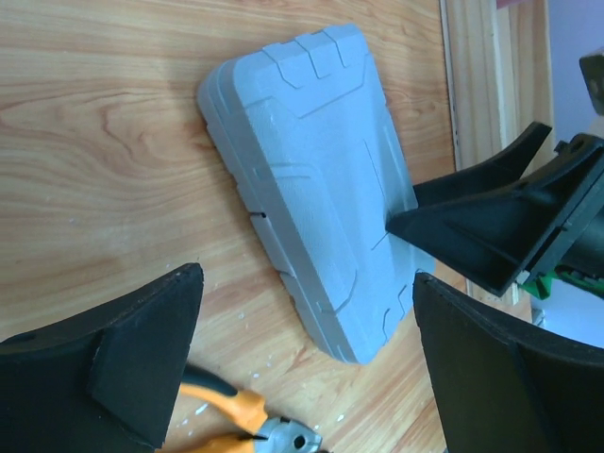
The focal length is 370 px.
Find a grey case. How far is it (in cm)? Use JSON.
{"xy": [300, 127], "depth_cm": 19.3}
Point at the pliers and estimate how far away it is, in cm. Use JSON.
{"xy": [277, 434], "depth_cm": 21.9}
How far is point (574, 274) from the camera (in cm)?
24.3
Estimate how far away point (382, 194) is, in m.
0.244
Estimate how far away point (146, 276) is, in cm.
18.4
